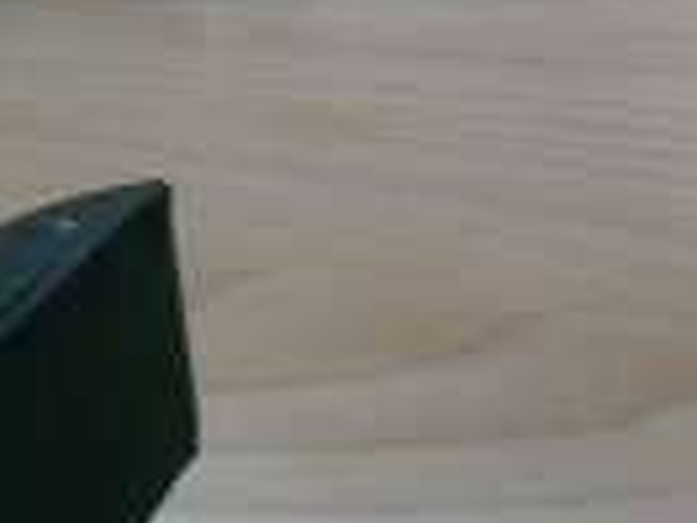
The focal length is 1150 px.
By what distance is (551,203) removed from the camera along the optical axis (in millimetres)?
209

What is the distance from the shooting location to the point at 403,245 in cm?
21.0

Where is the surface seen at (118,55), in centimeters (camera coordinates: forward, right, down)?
(26.5, -4.8, -4.5)

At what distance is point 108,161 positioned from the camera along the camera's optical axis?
0.791ft

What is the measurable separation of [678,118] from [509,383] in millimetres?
68

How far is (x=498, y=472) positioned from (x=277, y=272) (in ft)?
0.192

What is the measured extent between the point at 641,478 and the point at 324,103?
0.108 meters

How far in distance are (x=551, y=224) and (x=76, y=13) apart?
0.431 feet

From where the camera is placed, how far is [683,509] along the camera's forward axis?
0.535 feet

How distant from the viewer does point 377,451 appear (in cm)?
18.2

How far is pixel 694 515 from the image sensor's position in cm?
16.2

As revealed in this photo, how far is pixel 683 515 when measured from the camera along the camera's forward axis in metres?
0.163

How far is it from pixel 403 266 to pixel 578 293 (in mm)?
31

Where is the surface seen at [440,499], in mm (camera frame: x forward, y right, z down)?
(174, 14, 35)

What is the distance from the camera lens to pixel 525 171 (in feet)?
0.707

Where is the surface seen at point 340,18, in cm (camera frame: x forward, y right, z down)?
(26.0, -0.1, -5.4)

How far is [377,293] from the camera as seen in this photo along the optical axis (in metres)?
0.203
